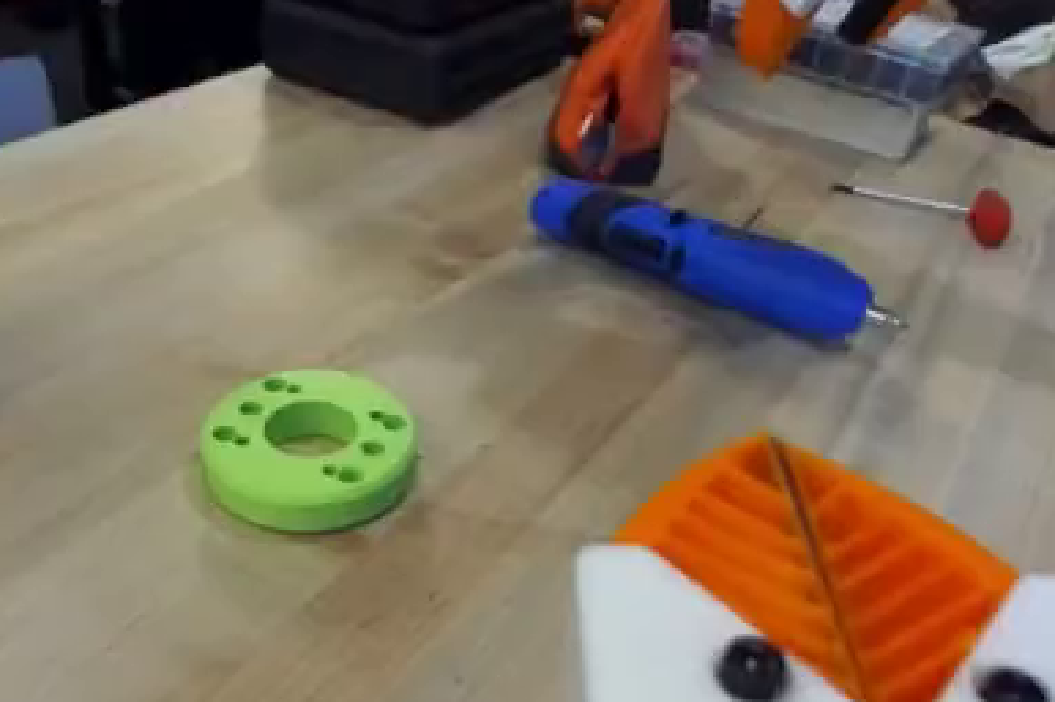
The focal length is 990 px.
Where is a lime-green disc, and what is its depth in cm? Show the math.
Pixel: (310, 430)
Endpoints: (200, 450), (416, 450)
Span in pixels = 416 - 200 = 216 px
Actual span ≈ 8.6 cm
Distance = focal length · actual span / span in pixels = 990 · 8.6 / 216 = 39.4 cm
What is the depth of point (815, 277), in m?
0.53
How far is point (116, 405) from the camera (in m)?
0.45
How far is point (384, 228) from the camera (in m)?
0.61
